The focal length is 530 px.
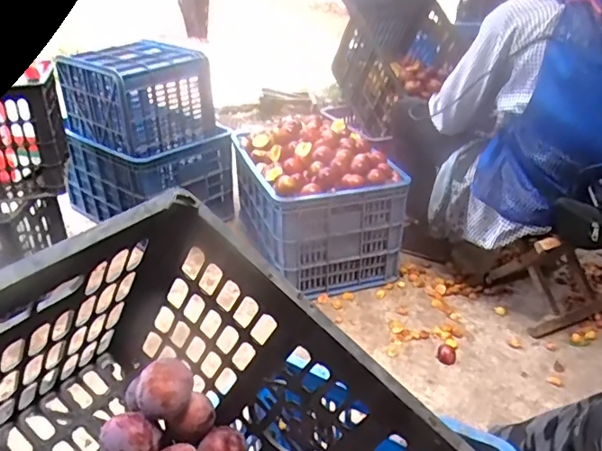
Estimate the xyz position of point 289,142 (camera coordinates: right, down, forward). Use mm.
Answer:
(-32, -231, 1476)

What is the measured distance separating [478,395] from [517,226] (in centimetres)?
40.6

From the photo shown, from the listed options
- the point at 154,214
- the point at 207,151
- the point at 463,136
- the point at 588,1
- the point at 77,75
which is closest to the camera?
the point at 154,214

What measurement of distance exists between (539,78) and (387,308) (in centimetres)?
67.2

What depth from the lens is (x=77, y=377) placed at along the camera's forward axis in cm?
62.8

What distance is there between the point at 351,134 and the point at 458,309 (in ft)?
1.909

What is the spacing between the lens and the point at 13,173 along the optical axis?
1.321 m

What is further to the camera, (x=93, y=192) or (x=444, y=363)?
(x=93, y=192)

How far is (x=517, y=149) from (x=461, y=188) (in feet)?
0.608

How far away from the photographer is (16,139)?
50.81 inches

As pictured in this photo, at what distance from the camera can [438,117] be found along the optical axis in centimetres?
134.7

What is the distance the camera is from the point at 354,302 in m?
1.442

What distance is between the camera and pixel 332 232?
137.1 cm

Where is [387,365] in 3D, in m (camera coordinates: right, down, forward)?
(0.205, 0.331, 1.245)

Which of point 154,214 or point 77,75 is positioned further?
point 77,75

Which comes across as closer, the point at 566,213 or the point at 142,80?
the point at 566,213

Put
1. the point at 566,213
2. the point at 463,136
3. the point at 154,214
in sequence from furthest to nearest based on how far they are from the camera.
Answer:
the point at 463,136, the point at 566,213, the point at 154,214

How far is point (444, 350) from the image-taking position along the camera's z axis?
4.116 ft

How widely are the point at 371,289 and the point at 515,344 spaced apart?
386mm

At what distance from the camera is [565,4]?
3.373 ft

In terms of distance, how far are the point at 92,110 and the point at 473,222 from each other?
3.722ft

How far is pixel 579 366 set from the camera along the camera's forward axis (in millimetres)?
1222

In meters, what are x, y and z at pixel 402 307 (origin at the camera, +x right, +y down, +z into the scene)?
(0.274, 0.220, 1.422)
